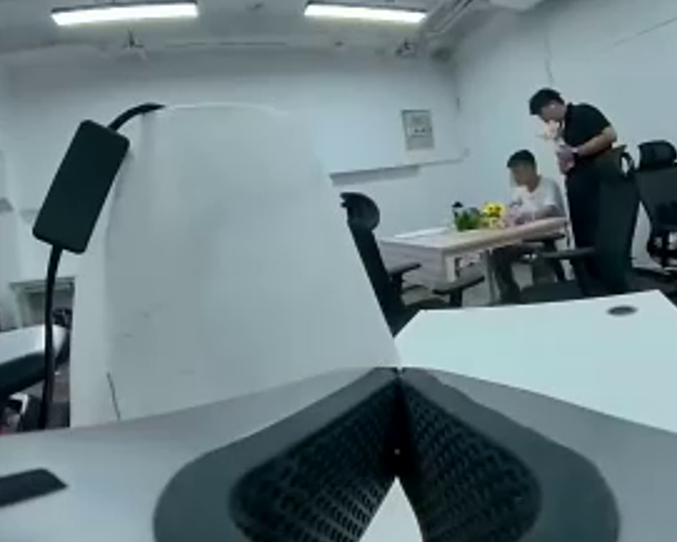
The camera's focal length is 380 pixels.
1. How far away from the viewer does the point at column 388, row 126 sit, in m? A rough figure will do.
4.41 m.
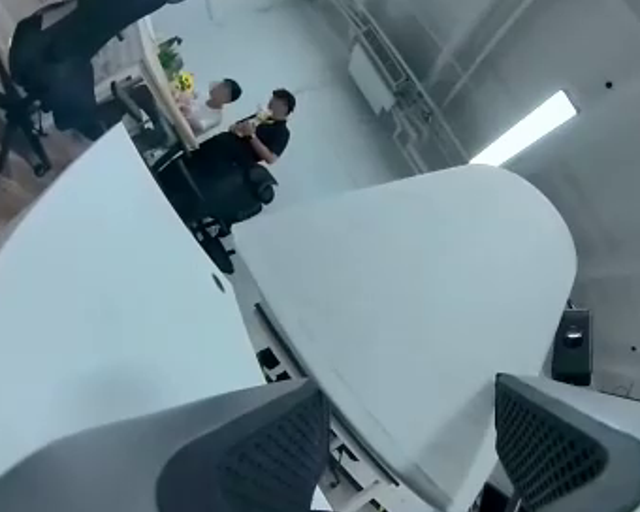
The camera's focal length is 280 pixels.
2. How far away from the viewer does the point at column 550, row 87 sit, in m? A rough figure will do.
1.72 m.
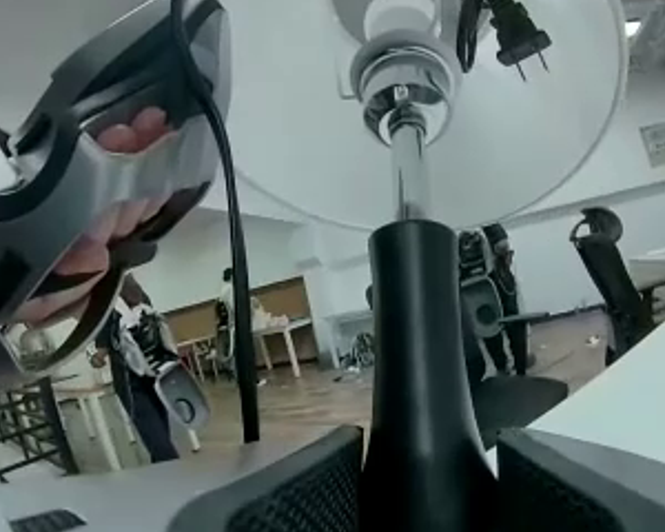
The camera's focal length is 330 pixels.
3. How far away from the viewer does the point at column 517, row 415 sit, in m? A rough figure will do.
0.97 m.
